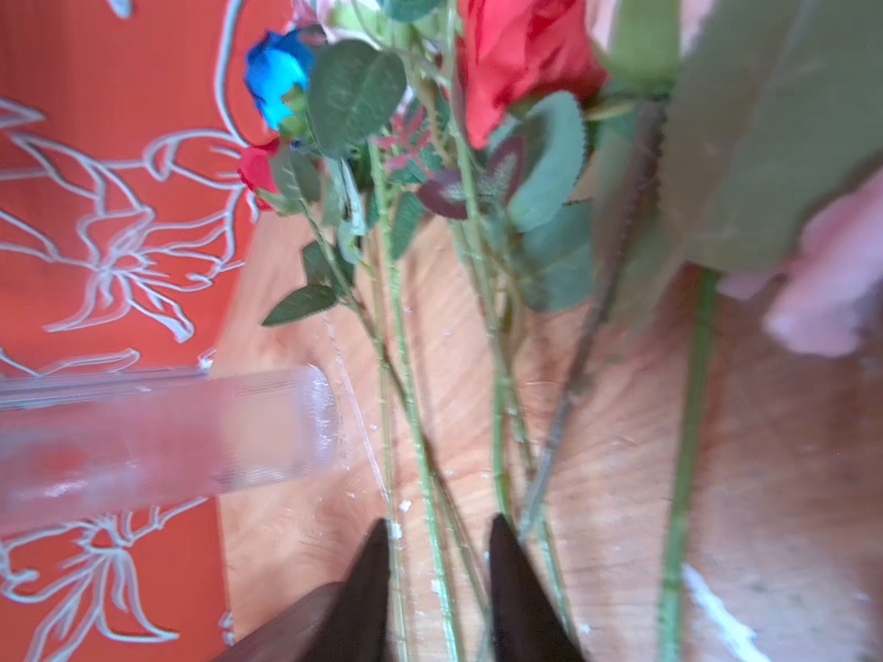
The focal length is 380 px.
**Question:** If the camera's near clipping plane were pushed steadily outward, which of the thorny green stem near <445, 594> or the flower stem near <706, 296> would get clipped first?
**Answer:** the flower stem

**Question:** Of the red rose near <527, 49> or the flower stem near <706, 296>, which would a right-moving sweep hit last?
**Answer:** the flower stem

**Question:** From the camera's view, which way would the flower stem near <706, 296> have to be slid to move it toward the gripper, right or left?
**Answer:** left

**Question:** If rows were numbered upward starting from the bottom edge, which of the red rose near <527, 49> or the flower stem near <706, 296> would be in a higher-numbered row?
**Answer:** the red rose

